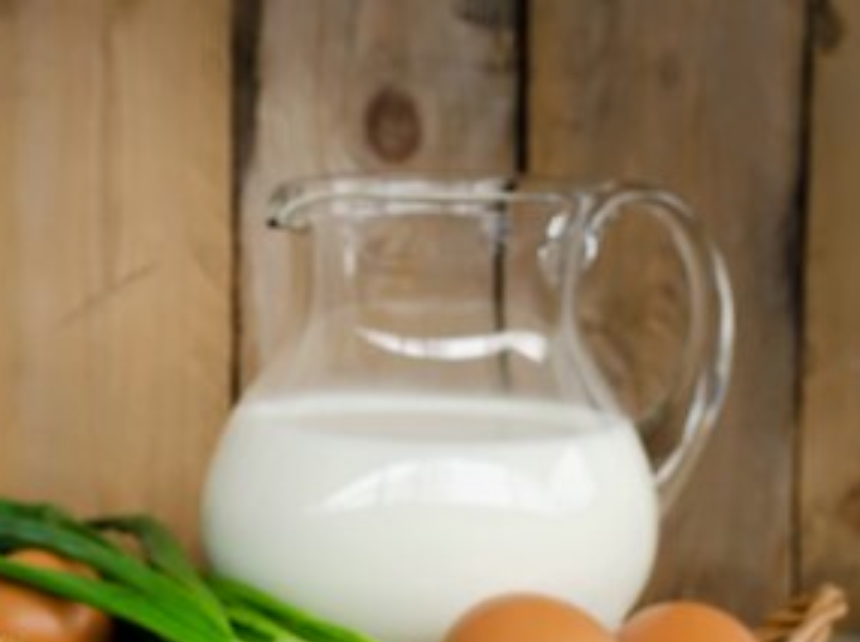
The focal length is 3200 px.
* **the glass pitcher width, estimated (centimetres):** 19
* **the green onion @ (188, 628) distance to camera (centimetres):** 103
